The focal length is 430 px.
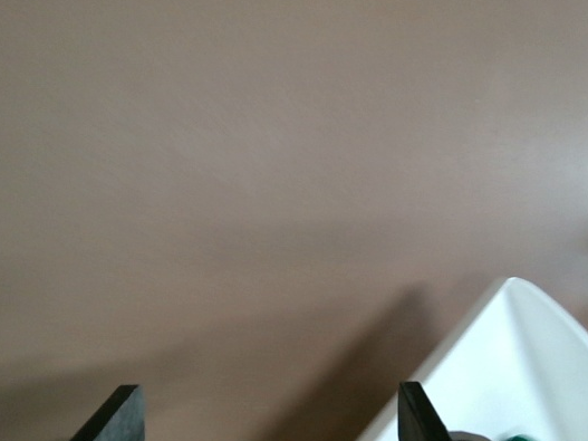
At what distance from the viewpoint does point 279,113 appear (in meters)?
0.305

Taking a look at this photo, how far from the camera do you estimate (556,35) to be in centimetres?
48.8

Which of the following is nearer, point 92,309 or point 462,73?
point 92,309

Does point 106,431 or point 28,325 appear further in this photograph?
point 28,325

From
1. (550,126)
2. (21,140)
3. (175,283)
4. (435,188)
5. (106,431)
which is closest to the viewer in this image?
(106,431)

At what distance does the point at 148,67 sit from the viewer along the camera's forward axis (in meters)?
0.258

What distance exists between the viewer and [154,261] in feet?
0.866

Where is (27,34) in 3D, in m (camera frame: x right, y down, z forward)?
(-0.137, -0.096, 0.225)

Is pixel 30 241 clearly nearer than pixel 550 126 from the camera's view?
Yes

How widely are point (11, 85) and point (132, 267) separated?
0.114 metres

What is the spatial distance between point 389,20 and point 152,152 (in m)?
0.227

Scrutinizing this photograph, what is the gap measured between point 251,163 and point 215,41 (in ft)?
0.264

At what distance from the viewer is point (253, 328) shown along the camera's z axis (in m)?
0.302

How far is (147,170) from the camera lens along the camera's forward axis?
0.853 ft

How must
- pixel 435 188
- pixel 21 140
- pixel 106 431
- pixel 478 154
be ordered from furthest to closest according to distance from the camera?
pixel 478 154 → pixel 435 188 → pixel 21 140 → pixel 106 431

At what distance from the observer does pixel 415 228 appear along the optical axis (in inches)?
15.10

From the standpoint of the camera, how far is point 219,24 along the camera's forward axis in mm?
280

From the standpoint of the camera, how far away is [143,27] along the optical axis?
0.255 metres

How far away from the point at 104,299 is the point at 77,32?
148 mm

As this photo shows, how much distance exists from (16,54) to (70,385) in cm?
18.0

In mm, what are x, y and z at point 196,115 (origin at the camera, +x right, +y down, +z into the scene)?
(-61, -66, 274)

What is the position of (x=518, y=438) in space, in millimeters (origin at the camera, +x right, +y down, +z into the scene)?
(213, 206, 399)

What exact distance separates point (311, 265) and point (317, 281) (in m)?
0.014
